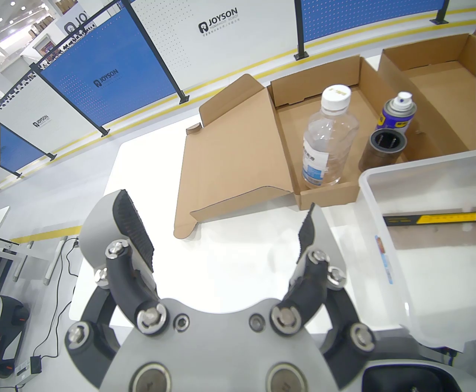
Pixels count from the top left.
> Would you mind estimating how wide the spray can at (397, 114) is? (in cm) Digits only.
4.6
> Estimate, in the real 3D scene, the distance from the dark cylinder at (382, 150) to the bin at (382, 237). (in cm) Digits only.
14.4
